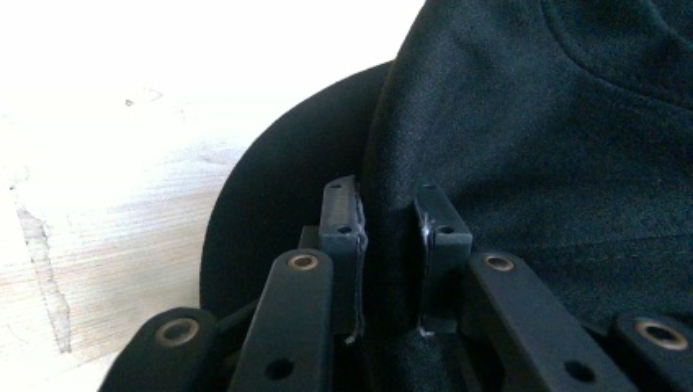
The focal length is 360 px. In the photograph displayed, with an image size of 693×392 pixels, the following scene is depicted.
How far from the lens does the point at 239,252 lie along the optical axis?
13.1 cm

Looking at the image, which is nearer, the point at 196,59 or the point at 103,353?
the point at 103,353

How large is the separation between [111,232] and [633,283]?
0.283 meters

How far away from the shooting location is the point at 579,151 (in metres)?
0.175

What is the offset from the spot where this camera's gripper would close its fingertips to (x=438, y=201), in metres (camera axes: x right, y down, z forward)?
(0.015, 0.000, -0.017)

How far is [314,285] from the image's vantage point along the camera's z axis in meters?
0.067

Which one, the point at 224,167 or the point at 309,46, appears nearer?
the point at 224,167

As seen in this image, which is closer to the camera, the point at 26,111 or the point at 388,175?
the point at 388,175

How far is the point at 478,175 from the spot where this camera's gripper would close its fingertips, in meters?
0.073

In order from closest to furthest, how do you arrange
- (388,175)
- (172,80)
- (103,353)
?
(388,175)
(103,353)
(172,80)

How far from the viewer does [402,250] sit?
9.3 cm

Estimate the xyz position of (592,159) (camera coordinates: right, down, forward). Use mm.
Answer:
(122, -19, 176)

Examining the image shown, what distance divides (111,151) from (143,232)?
55mm

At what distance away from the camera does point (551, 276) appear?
0.546 feet

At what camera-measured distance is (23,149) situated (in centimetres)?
19.8

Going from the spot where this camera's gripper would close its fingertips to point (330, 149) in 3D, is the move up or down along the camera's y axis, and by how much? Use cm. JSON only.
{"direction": "up", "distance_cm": 2.0}

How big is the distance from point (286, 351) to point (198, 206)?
210 millimetres

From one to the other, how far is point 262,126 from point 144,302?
14.7cm

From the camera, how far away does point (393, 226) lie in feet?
0.308

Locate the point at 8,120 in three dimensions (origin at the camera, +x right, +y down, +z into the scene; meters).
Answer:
(-0.189, -0.043, 0.197)

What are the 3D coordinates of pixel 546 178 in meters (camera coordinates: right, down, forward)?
(0.097, -0.009, 0.172)

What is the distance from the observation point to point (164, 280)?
0.221 meters

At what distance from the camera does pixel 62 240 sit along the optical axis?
198 mm

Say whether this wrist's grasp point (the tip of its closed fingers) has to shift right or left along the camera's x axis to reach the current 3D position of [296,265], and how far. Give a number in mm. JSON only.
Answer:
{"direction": "left", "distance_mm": 20}

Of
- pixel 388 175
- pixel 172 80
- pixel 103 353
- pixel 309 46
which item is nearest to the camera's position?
pixel 388 175

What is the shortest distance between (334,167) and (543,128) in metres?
0.109

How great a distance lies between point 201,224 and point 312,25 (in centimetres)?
20.8
